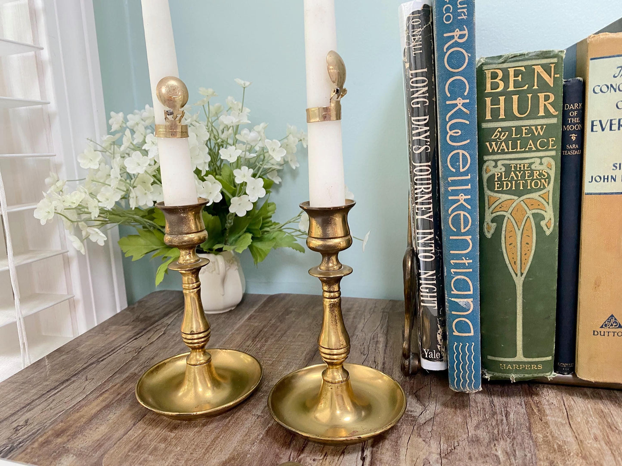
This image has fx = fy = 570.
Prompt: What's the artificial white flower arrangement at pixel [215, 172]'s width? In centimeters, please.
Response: approx. 22.2 cm

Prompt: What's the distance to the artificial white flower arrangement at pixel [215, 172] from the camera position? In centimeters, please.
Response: approx. 50.0 cm

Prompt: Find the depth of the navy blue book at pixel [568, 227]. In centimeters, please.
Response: approx. 34.5 cm

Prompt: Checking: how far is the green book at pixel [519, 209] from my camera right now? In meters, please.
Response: approx. 0.343 m

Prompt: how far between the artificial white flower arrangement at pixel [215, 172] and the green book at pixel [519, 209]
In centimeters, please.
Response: approx. 26.5 cm

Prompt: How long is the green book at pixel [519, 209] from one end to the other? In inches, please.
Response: approx. 7.7 in

